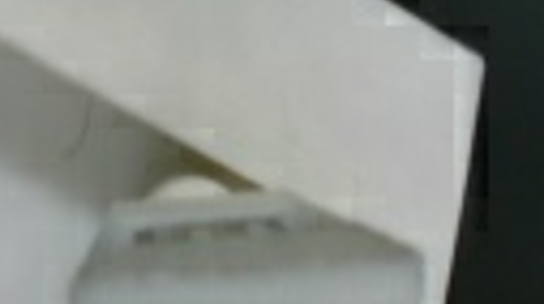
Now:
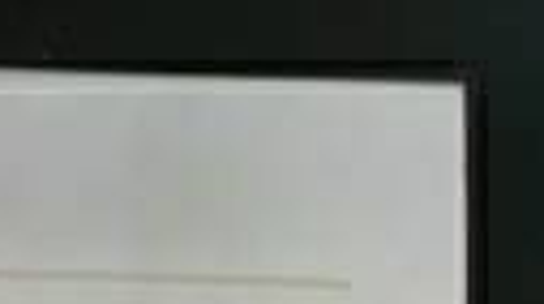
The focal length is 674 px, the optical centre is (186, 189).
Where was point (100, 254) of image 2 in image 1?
[143, 30]
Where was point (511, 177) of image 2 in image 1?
[499, 185]
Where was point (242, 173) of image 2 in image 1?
[282, 27]
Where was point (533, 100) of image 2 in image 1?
[529, 127]
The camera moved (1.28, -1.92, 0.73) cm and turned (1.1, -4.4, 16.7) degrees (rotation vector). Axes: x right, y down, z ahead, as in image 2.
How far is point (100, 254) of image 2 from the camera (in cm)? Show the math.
In image 1: (143, 30)
Lens distortion: small, but non-square pixels can throw off triangulation
Estimated depth ≈ 12.0 cm
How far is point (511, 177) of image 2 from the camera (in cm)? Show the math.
In image 1: (499, 185)
Lens distortion: small
With the camera's turn undone = (499, 185) rotated by (-1.1, 4.4, -16.7) degrees = (550, 97)
Parallax in y = 97 − 177 = -80 px
Pixels from centre = 97 − 189 = -92 px
Depth = (focal length × move down − pixels from centre × move ahead) / parallax = (674 × (-1.92) − (-92) × 0.73) / (-80) = (-1294.08 − (-67.16)) / (-80) = -1226.92 / (-80) = 15.3 cm
